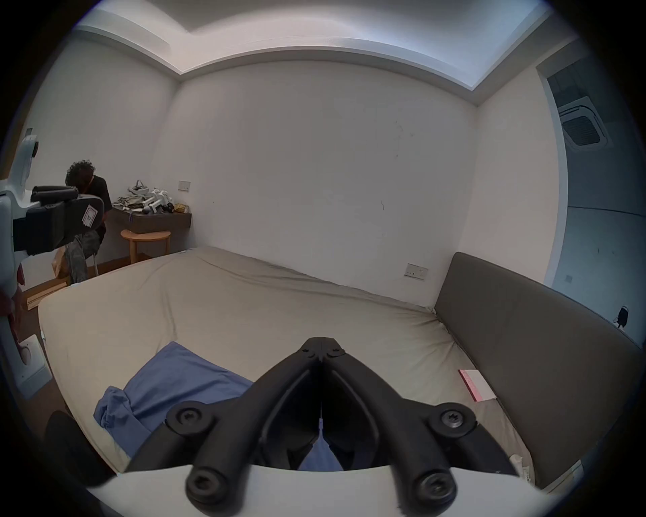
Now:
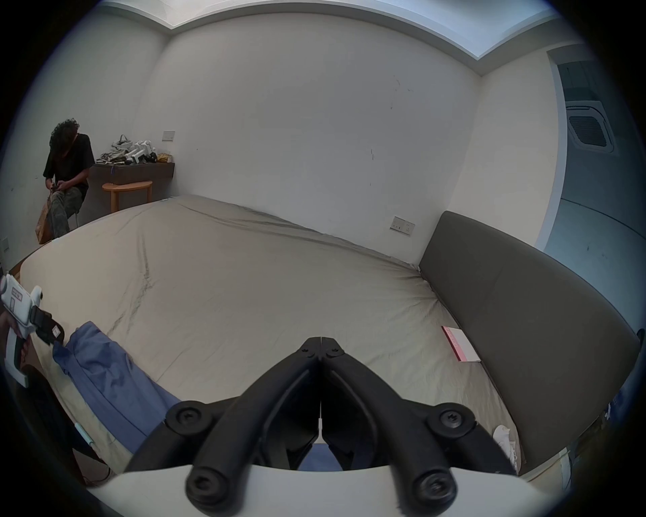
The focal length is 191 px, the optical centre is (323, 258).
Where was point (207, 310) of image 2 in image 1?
[239, 375]
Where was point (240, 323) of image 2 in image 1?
hidden
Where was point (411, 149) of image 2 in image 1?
[419, 196]
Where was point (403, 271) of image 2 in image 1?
[419, 316]
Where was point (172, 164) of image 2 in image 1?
[188, 214]
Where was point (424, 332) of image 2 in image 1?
[441, 378]
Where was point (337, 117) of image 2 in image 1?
[346, 170]
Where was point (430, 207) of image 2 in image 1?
[441, 250]
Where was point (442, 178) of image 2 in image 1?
[451, 220]
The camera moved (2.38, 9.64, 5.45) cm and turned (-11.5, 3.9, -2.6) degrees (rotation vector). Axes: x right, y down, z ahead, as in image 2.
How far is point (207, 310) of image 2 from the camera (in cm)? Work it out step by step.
Same point in image 1: (239, 375)
Lens distortion: too large to triangulate
Depth by eye ≈ 45.2 cm
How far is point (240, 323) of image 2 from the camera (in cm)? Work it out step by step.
Same point in image 1: hidden, so can't triangulate
Depth by eye ≈ 45.8 cm
